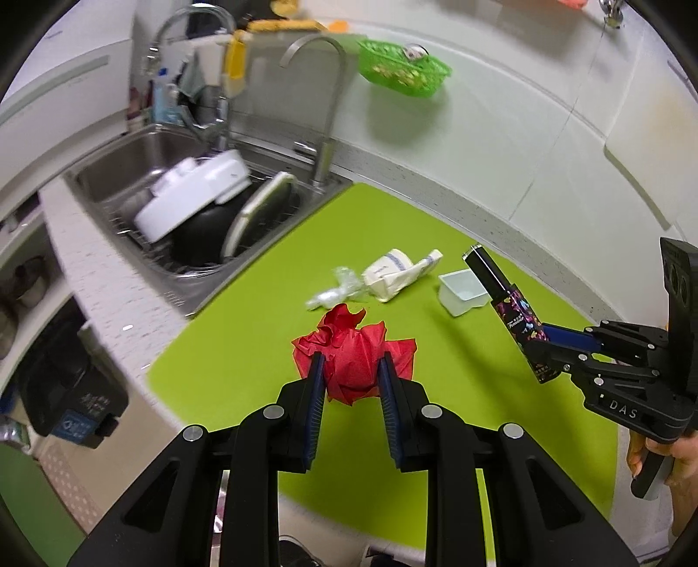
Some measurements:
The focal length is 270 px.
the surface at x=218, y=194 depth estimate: 331 mm
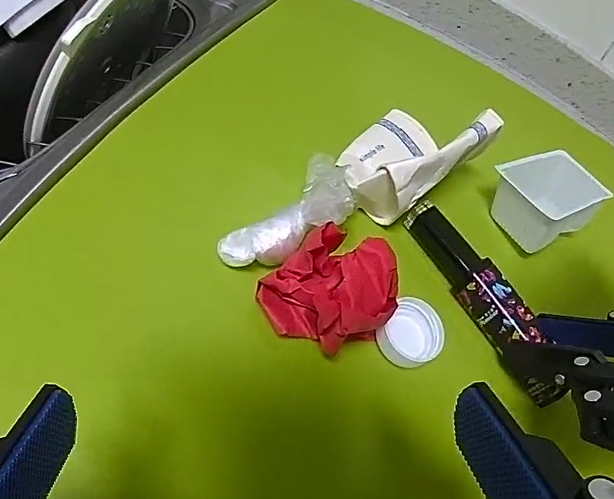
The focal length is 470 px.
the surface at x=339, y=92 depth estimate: 318 mm
